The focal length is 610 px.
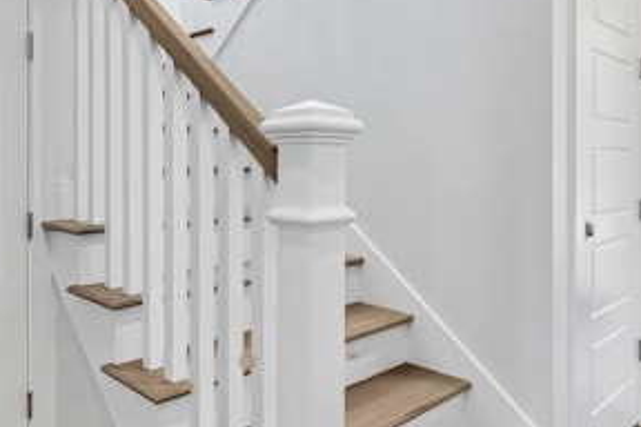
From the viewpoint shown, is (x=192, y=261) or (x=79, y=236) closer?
(x=192, y=261)

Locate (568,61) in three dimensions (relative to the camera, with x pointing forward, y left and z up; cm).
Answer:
(189, -78, 49)

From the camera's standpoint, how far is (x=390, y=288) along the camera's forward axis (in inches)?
94.0

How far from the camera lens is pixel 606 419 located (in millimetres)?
2343

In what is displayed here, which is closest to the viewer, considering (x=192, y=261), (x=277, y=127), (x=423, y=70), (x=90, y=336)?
(x=277, y=127)

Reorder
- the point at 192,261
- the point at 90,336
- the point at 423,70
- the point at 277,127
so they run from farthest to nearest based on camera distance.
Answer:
the point at 423,70 > the point at 90,336 > the point at 192,261 > the point at 277,127

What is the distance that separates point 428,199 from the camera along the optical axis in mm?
2246

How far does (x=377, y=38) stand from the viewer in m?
2.35

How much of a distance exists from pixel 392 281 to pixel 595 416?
0.84 metres

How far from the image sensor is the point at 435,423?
2019 mm

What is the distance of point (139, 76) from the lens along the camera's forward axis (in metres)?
1.75

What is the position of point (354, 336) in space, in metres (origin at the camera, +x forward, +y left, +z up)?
(2.05, -0.11, -0.40)

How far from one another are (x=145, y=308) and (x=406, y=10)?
141 centimetres

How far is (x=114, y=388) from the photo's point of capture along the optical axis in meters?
1.72

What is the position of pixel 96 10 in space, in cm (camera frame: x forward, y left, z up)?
(189, 71, 65)

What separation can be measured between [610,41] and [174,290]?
5.98ft

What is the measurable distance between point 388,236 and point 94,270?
3.54 ft

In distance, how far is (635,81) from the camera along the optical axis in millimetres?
2495

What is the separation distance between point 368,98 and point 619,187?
1.03 meters

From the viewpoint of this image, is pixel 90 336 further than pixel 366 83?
No

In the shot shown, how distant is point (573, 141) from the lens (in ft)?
6.34

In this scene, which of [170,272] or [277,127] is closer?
[277,127]

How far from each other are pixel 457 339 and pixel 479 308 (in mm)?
149
